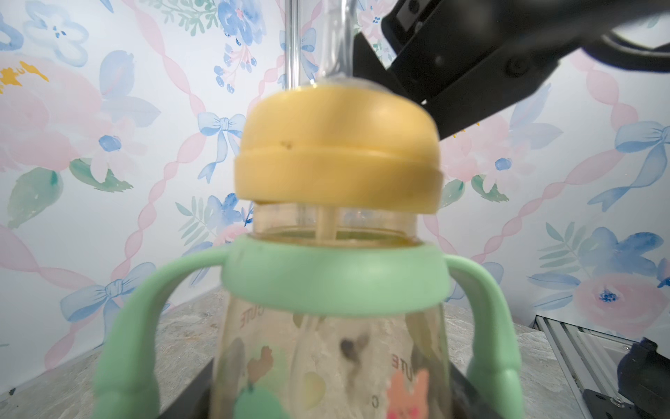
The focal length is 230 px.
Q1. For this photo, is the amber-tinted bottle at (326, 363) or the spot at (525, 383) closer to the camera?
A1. amber-tinted bottle at (326, 363)

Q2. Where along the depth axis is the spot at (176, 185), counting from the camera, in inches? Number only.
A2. 20.4

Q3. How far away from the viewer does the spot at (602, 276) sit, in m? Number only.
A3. 0.471

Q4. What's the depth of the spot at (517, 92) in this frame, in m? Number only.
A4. 0.091

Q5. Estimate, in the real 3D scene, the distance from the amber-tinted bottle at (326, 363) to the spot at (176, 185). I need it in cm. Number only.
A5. 58.7

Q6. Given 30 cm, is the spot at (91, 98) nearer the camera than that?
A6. no

